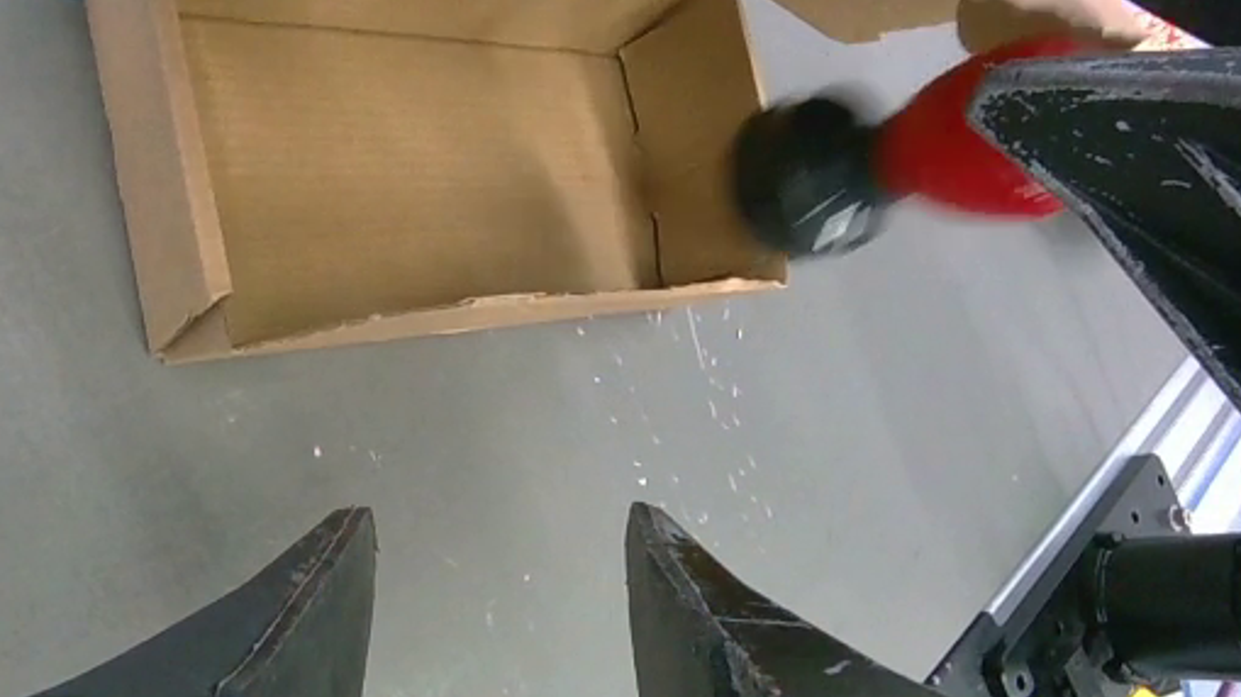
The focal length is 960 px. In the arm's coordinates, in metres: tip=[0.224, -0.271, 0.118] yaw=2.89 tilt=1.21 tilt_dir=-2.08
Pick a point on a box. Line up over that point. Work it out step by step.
Box: at (432, 79)
Spot straight below the gripper: (264, 576)
Error right in the picture ≈ 0.038 m
Error up in the picture ≈ 0.147 m
Picture right, in the arm's axes = (cos(yaw), sin(yaw)) = (cos(2.89), sin(2.89)) = (-0.969, 0.249)
Picture up, in the arm's axes = (-sin(yaw), cos(yaw)) = (-0.249, -0.969)
Move = error right * picture right + error up * picture up = 0.038 * (-0.969, 0.249) + 0.147 * (-0.249, -0.969) = (-0.073, -0.133) m
Goal = tip + move = (0.224, -0.271) + (-0.073, -0.133) = (0.151, -0.404) m
Length of the move = sqrt((-0.073)^2 + (-0.133)^2) = 0.152 m
Lined up before the move (within 0.02 m)? 0.152 >= 0.02, so no
